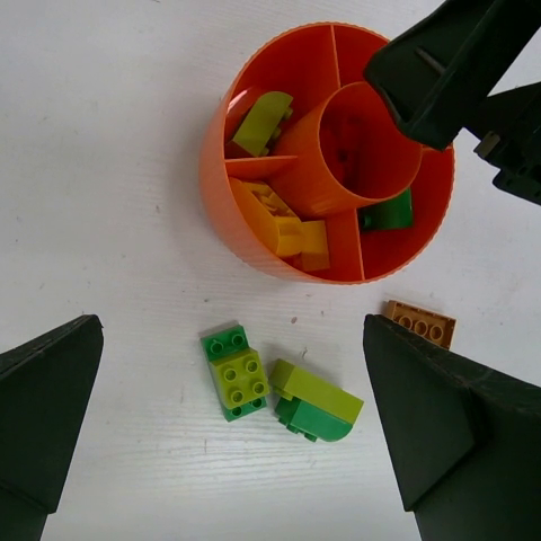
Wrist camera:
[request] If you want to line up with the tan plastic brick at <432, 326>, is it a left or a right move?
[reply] Right.
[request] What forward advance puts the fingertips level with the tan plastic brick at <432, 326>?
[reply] 0.118 m.
